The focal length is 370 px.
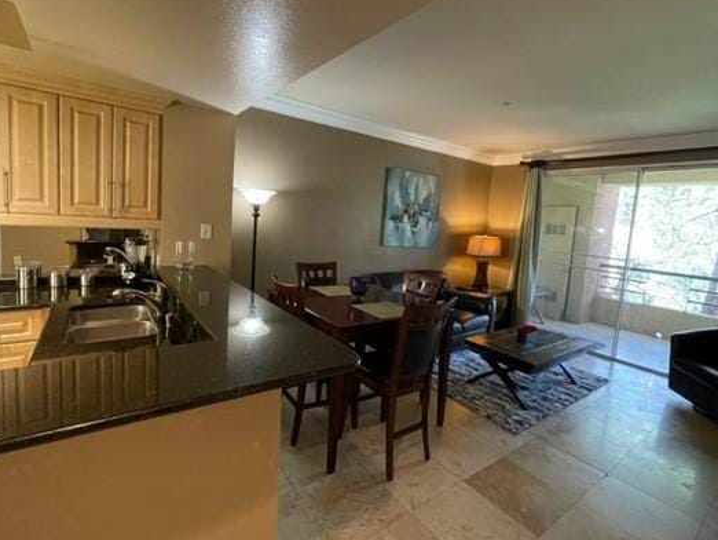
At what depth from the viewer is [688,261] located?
4.31 metres

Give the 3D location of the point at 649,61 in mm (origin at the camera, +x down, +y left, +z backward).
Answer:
(-1313, -1820, -2362)

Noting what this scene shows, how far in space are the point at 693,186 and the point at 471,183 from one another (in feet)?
7.97

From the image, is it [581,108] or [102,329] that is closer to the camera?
[102,329]

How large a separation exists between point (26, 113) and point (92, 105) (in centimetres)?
33

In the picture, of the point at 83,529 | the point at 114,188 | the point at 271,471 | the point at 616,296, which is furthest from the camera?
the point at 616,296

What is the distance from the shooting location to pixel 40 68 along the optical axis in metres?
1.92

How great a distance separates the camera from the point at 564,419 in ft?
9.91

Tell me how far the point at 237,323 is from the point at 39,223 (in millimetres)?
1610

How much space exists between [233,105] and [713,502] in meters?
3.78

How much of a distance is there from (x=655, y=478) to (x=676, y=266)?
300 centimetres

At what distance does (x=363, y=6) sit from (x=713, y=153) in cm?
433

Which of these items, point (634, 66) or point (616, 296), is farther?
point (616, 296)

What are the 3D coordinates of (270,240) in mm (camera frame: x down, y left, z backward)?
(-301, 891, -3663)

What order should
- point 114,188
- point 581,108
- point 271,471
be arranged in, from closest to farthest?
point 271,471 → point 114,188 → point 581,108

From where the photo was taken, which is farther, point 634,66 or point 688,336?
point 688,336

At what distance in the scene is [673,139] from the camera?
4020 mm

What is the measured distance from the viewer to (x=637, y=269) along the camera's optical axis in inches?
182

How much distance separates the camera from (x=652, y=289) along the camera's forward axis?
4621 millimetres

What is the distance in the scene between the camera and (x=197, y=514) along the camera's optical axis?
3.71 ft

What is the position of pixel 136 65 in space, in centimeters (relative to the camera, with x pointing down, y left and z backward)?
(-108, 118, -187)

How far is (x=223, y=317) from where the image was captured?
1.56 metres

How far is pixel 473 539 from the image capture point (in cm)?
183
